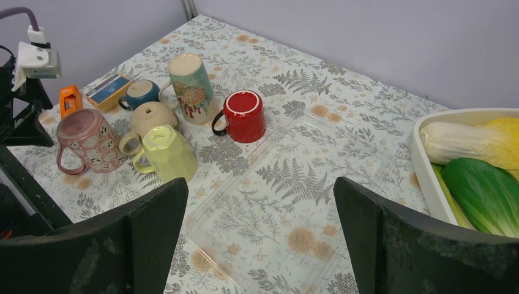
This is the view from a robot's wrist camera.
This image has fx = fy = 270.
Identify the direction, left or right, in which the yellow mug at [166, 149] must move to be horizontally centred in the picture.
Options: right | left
right
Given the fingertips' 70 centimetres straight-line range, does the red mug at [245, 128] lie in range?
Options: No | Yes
Yes
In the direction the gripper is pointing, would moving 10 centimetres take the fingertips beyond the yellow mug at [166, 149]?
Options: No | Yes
No
